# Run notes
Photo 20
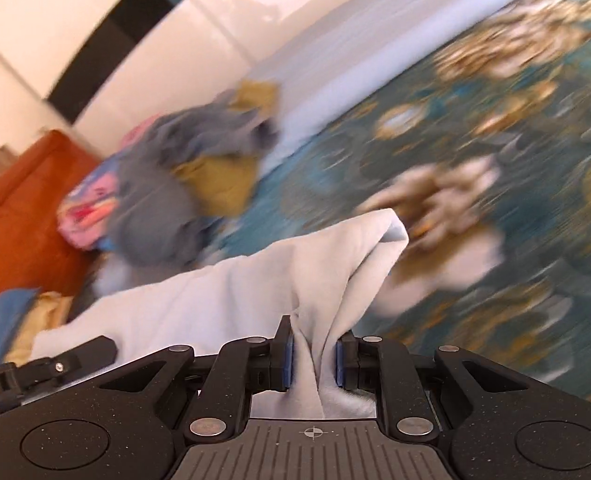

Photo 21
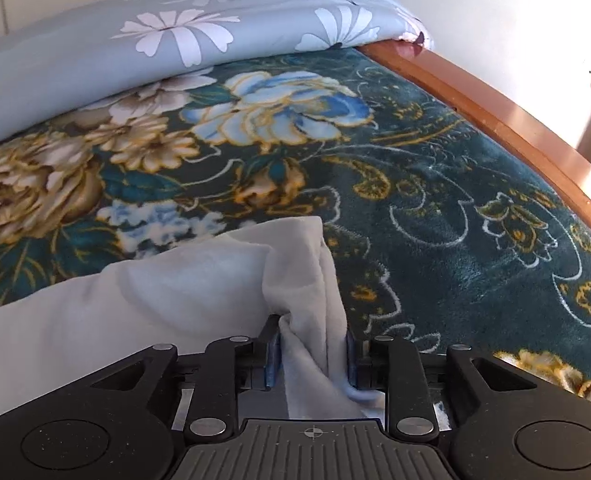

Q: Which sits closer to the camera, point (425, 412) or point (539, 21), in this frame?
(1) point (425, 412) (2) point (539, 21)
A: (1) point (425, 412)
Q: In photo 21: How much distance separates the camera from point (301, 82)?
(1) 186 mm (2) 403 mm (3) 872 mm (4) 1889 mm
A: (2) 403 mm
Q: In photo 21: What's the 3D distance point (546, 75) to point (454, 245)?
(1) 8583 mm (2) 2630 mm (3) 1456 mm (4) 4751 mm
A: (3) 1456 mm
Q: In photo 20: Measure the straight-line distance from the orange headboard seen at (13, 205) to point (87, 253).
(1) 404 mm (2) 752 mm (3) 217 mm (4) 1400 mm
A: (1) 404 mm
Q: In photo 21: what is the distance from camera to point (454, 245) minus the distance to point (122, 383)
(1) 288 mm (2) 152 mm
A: (2) 152 mm
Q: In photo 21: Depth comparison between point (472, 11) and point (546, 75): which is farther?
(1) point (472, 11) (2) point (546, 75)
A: (1) point (472, 11)
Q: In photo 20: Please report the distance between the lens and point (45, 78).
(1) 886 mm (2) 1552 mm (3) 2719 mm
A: (2) 1552 mm
